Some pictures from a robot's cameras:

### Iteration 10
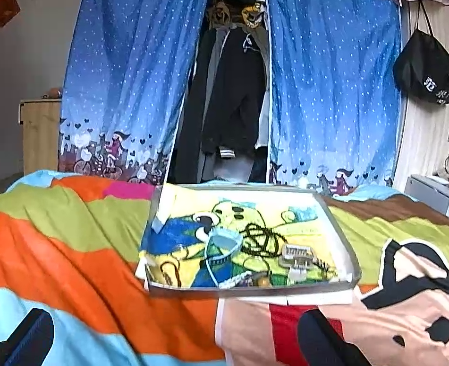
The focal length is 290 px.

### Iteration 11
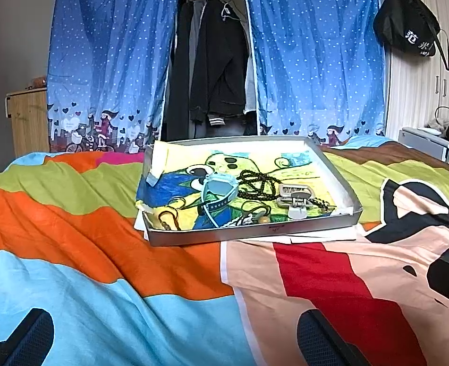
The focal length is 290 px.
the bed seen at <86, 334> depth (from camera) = 0.20 metres
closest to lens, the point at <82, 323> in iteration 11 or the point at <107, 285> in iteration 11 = the point at <82, 323> in iteration 11
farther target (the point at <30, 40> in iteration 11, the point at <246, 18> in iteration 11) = the point at <30, 40> in iteration 11
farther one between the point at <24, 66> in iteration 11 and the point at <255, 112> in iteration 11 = the point at <24, 66> in iteration 11
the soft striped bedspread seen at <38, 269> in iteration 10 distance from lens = 0.35 metres
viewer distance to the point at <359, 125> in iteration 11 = 1.24 metres
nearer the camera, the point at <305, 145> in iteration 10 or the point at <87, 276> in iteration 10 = the point at <87, 276> in iteration 10
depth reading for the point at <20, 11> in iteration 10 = 1.80 metres
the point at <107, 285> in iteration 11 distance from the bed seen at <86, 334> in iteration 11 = 0.10 metres
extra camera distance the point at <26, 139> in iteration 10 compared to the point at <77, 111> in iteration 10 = 0.21 metres
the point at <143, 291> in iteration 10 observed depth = 0.38 metres
